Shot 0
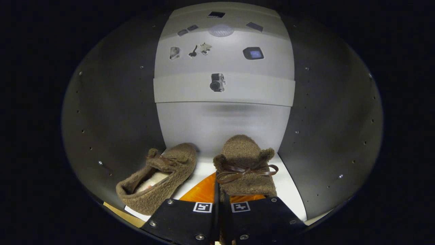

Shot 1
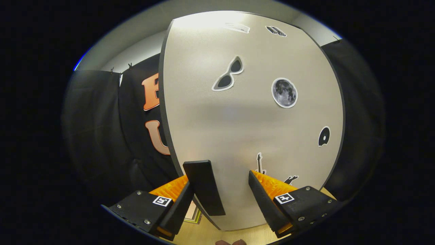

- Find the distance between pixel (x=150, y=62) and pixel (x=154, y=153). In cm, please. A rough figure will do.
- 77cm
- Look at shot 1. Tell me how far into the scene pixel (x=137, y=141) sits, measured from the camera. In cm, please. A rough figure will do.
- 61cm
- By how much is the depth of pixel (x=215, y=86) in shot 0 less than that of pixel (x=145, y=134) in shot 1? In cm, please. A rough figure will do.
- 41cm
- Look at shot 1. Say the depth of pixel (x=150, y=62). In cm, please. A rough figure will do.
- 58cm
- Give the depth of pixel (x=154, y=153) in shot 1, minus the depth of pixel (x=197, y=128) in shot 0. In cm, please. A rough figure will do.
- 38cm
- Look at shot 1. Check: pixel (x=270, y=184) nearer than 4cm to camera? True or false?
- False
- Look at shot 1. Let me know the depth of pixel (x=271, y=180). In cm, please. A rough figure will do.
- 11cm
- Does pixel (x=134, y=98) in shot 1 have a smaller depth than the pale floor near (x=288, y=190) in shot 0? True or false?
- False
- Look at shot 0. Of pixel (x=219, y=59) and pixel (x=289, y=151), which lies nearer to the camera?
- Pixel (x=219, y=59)
